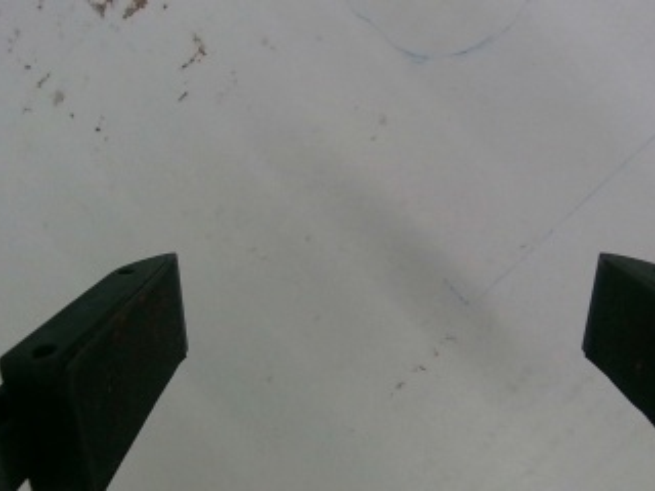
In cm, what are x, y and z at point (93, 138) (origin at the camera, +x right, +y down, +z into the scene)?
(-10.3, -4.7, 19.9)

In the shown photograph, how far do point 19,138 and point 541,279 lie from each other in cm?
23.5

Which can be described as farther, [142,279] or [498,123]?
[498,123]

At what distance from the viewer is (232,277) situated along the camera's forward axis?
0.196m

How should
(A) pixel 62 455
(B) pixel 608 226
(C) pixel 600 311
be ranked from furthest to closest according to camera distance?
(B) pixel 608 226 → (C) pixel 600 311 → (A) pixel 62 455

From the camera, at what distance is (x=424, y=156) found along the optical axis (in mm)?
181

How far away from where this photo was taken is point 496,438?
18.7 centimetres

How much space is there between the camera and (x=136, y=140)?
0.643 feet

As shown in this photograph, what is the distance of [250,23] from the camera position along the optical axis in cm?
18.5

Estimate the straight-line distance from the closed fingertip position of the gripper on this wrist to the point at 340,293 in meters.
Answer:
0.080

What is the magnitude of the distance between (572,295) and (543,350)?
26mm

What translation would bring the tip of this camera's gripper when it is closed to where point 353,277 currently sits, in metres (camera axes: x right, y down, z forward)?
(-0.002, 0.007, 0.077)

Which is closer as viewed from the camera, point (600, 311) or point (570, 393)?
point (600, 311)

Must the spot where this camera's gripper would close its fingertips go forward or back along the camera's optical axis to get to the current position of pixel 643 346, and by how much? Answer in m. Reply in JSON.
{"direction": "back", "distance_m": 0.036}

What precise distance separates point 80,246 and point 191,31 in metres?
0.107

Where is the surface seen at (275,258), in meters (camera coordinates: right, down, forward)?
(-0.022, 0.006, 0.193)

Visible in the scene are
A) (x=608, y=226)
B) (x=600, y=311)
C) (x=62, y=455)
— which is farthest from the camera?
(x=608, y=226)

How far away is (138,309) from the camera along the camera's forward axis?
7.7 centimetres

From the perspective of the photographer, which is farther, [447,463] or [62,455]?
[447,463]

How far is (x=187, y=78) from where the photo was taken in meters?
0.191

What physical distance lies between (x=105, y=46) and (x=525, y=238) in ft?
0.642

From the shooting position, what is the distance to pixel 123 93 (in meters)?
0.195

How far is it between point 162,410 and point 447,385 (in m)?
0.128

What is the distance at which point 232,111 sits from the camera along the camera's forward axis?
0.622ft

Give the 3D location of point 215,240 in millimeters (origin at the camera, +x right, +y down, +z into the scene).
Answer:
(-48, -2, 195)

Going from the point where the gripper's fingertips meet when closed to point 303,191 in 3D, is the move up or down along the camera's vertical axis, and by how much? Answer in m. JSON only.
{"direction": "up", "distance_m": 0.029}

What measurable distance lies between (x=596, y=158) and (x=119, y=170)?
200 mm
